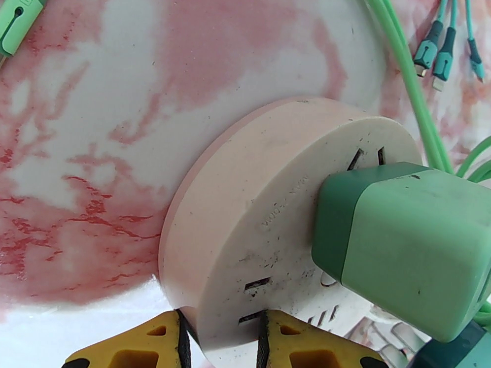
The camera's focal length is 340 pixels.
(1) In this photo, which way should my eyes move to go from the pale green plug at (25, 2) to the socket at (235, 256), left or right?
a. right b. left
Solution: a
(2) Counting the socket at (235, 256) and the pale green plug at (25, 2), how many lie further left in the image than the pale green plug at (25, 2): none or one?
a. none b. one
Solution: a
